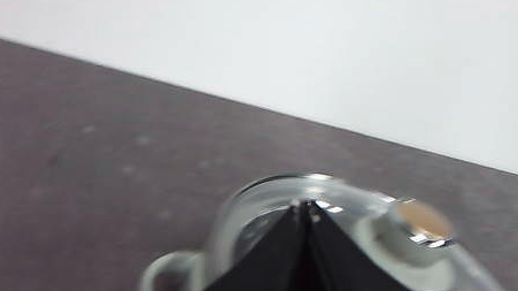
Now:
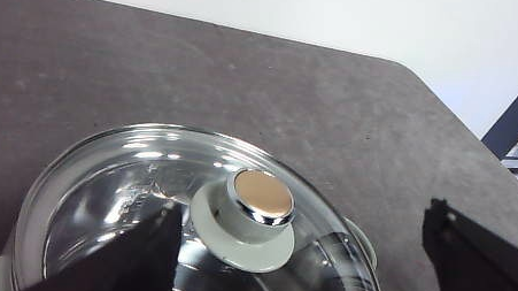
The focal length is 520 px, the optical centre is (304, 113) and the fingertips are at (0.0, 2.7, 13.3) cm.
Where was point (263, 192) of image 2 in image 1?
[423, 220]
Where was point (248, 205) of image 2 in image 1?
[409, 228]
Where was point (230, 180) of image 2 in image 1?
[391, 207]
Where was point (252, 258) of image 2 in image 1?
[413, 280]
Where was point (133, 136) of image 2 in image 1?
[301, 185]
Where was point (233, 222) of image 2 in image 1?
[396, 242]
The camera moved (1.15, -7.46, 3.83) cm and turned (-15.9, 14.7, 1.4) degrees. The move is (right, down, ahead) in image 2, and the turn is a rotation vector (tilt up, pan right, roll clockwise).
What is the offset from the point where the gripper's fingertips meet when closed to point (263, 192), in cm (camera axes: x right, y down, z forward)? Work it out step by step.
In image 1: (423, 220)
Lens distortion: small
Without the rotation = (423, 220) rotated by (15.9, -14.7, -1.4) degrees = (287, 71)
Shift in y = 71 - 192 = -121 px
Pixels from centre = 71 - 113 = -42 px
Depth = (focal length × move down - pixels from centre × move ahead) / shift = (520 × (-7.46) - (-42) × 3.83) / (-121) = (-3879.2 - (-160.86)) / (-121) = -3718.34 / (-121) = 30.7 cm
Right of the camera = (x - centre x) × depth / focal length = (263 - 304) × 30.7 / 520 = -2.4 cm
Down from the camera = (y - centre y) × depth / focal length = (192 - 113) × 30.7 / 520 = 4.7 cm
Offset = (right, down, depth) - fingertips = (-2.4, 4.7, 30.7) - (0.0, 2.7, 13.3) = (-2.4, 2.0, 17.4) cm
Would closing now pinch that exact spot? no
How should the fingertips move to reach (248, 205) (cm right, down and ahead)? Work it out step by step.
In image 1: (409, 228)
Lens distortion: small
Without the rotation = (409, 228) rotated by (15.9, -14.7, -1.4) degrees = (273, 79)
Shift in y = 79 - 205 = -126 px
Pixels from centre = 79 - 113 = -34 px
Depth = (focal length × move down - pixels from centre × move ahead) / shift = (520 × (-7.46) - (-34) × 3.83) / (-126) = (-3879.2 - (-130.22)) / (-126) = -3748.98 / (-126) = 29.8 cm
Right of the camera = (x - centre x) × depth / focal length = (248 - 304) × 29.8 / 520 = -3.2 cm
Down from the camera = (y - centre y) × depth / focal length = (205 - 113) × 29.8 / 520 = 5.3 cm
Offset = (right, down, depth) - fingertips = (-3.2, 5.3, 29.8) - (0.0, 2.7, 13.3) = (-3.2, 2.6, 16.5) cm
Would closing now pinch that exact spot? no
